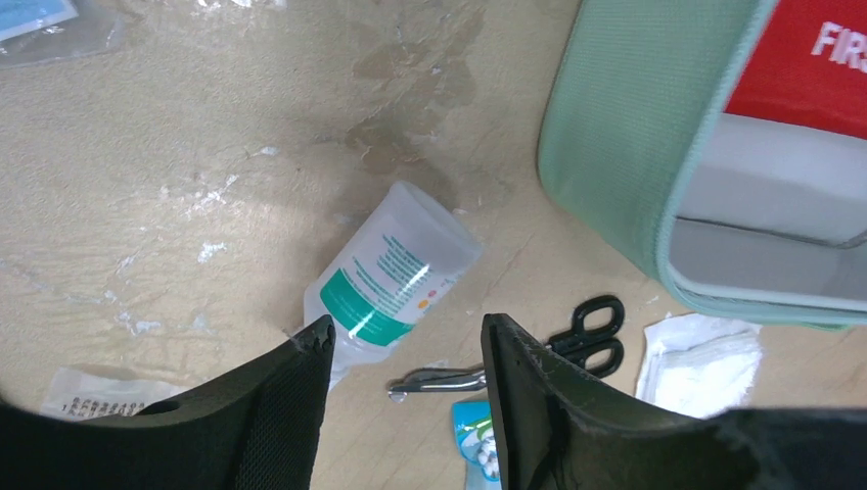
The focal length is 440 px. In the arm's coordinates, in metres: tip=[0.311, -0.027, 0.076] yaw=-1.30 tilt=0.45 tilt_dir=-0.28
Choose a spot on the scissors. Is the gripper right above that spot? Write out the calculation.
Scissors: at (579, 342)
Where the gripper would land: (407, 294)
Offset right in the image ≈ 0.110 m
Offset up in the image ≈ -0.075 m
Image right, in the arm's axes = (cos(yaw), sin(yaw)) = (cos(-1.30), sin(-1.30)) = (0.267, -0.964)
Image up, in the arm's axes = (-sin(yaw), cos(yaw)) = (0.964, 0.267)
Move = offset right × image right + offset up × image up = 0.110 × (0.267, -0.964) + (-0.075) × (0.964, 0.267) = (-0.043, -0.126) m
Target = tip + move = (0.311, -0.027) + (-0.043, -0.126) = (0.268, -0.153) m
Distance to move = √((-0.043)² + (-0.126)²) = 0.133 m
Lined up (within 0.02 m)? 0.133 ≥ 0.02, so no
